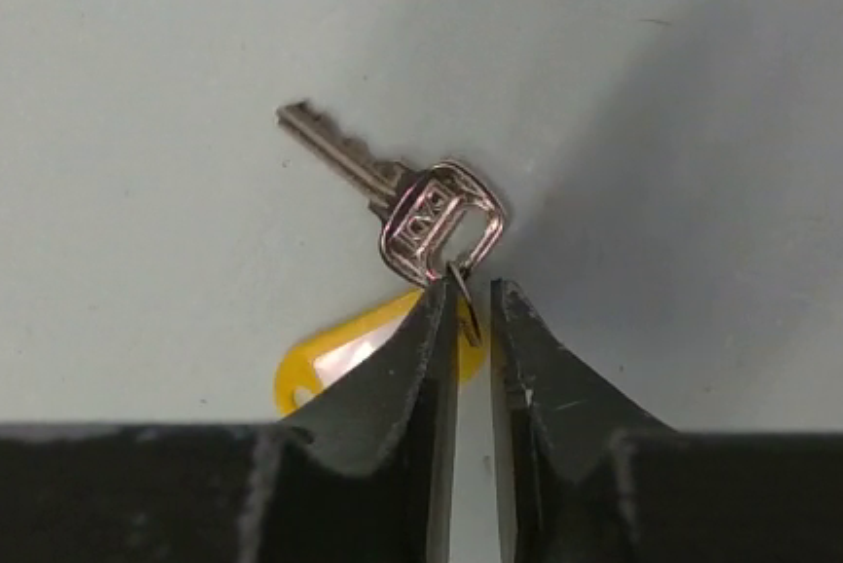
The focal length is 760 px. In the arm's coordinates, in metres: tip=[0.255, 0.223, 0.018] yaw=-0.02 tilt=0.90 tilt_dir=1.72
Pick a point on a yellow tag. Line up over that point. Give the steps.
Yellow tag: pixel (318, 361)
Where the gripper would land: (479, 294)
Offset right in the picture ≈ -0.035 m
Offset up in the picture ≈ -0.015 m
Picture right, in the arm's axes = (cos(yaw), sin(yaw)) = (cos(-0.02), sin(-0.02)) = (1.000, -0.020)
Picture up, in the arm's axes = (-sin(yaw), cos(yaw)) = (0.020, 1.000)
Move = offset right × picture right + offset up × picture up = -0.035 × (1.000, -0.020) + (-0.015) × (0.020, 1.000) = (-0.035, -0.014) m
Goal = tip + move = (0.255, 0.223) + (-0.035, -0.014) = (0.220, 0.209) m
Distance to move = √((-0.035)² + (-0.014)²) = 0.038 m
Lined up before the move (within 0.02 m)? 0.038 ≥ 0.02, so no
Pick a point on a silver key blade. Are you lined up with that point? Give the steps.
Silver key blade: pixel (378, 178)
Where the gripper would land: (479, 294)
Offset right in the picture ≈ -0.020 m
Offset up in the picture ≈ 0.024 m
Picture right, in the arm's axes = (cos(yaw), sin(yaw)) = (cos(-0.02), sin(-0.02)) = (1.000, -0.020)
Picture up, in the arm's axes = (-sin(yaw), cos(yaw)) = (0.020, 1.000)
Move = offset right × picture right + offset up × picture up = -0.020 × (1.000, -0.020) + 0.024 × (0.020, 1.000) = (-0.020, 0.024) m
Goal = tip + move = (0.255, 0.223) + (-0.020, 0.024) = (0.235, 0.247) m
Distance to move = √((-0.020)² + 0.024²) = 0.031 m
Lined up (within 0.02 m)? 0.031 ≥ 0.02, so no
